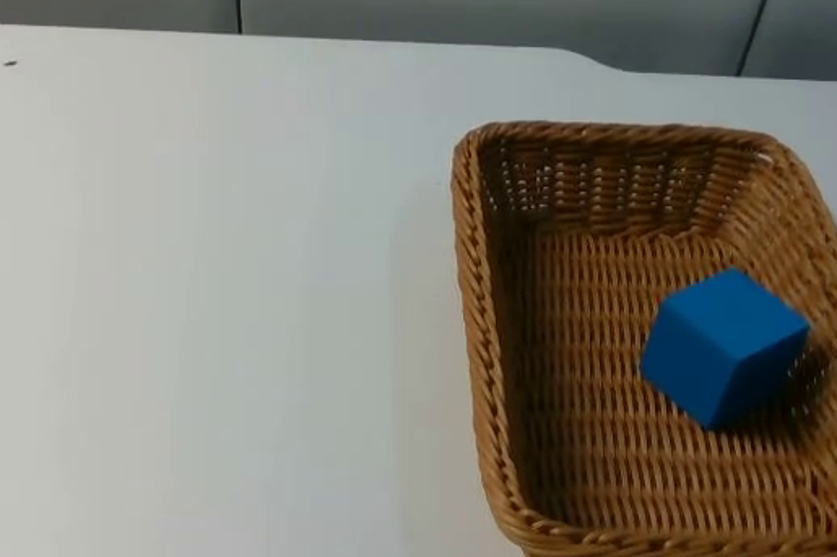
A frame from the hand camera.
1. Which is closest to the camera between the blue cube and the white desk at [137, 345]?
The blue cube
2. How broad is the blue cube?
~78 mm
